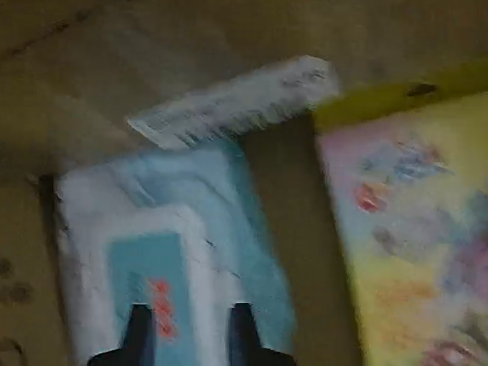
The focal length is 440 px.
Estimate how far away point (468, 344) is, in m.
0.168
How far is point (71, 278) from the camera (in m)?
0.217
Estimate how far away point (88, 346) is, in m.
0.211
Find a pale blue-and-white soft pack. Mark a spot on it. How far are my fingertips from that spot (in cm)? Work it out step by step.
Where the fingertips would meet: at (190, 316), depth ≈ 12.9 cm
Pale blue-and-white soft pack: at (162, 230), depth ≈ 20.6 cm
Forward = object depth - fingertip depth = 20.6 - 12.9 = 7.7 cm
Right of the fingertips ≈ -1.2 cm
Down from the fingertips ≈ -2.0 cm
Distance = √(forward² + right² + down²) = √(7.7² + (-1.2)² + (-2.0)²) = 8.0 cm
